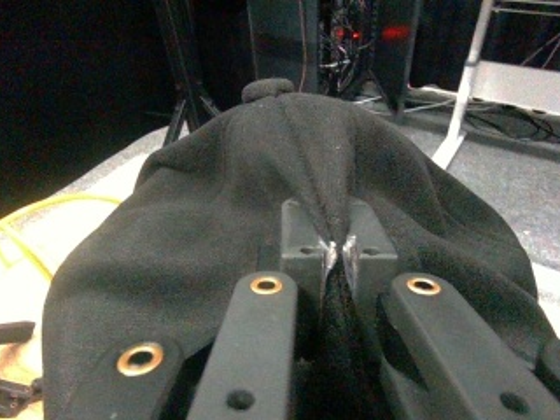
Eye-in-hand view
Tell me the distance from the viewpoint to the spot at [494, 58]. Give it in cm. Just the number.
171.4
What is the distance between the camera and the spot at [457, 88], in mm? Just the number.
2000
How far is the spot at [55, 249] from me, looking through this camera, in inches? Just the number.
22.5
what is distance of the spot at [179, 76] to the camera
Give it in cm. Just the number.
155.4
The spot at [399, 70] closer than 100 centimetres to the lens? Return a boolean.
False
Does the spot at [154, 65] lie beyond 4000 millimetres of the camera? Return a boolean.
False
